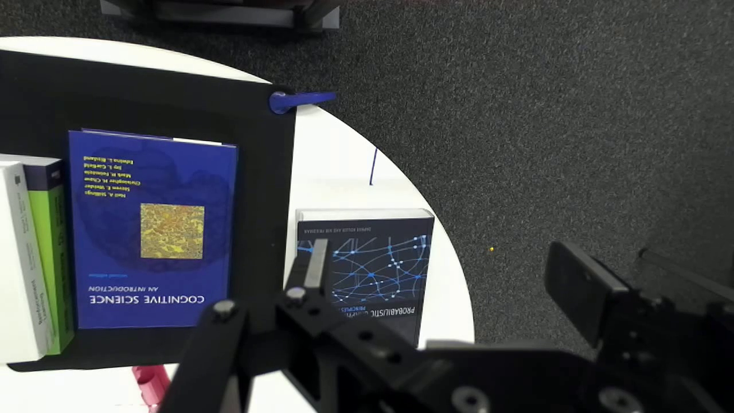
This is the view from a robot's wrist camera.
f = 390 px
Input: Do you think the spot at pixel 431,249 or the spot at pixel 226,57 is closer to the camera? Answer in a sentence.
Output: The closer one is the spot at pixel 431,249.
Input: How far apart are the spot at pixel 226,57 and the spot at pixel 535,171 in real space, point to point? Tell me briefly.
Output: ~119.3 centimetres
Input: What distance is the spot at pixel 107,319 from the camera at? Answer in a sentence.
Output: The camera is 52.2 centimetres from the spot at pixel 107,319.
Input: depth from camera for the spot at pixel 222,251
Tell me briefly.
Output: Roughly 53.8 centimetres.
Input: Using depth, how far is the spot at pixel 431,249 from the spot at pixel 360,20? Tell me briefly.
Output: roughly 85.9 centimetres
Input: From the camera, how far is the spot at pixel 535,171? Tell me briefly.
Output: Roughly 155.0 centimetres from the viewpoint.
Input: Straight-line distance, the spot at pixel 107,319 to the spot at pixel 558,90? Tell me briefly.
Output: 154.4 centimetres
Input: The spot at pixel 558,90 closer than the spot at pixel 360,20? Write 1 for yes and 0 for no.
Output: 0
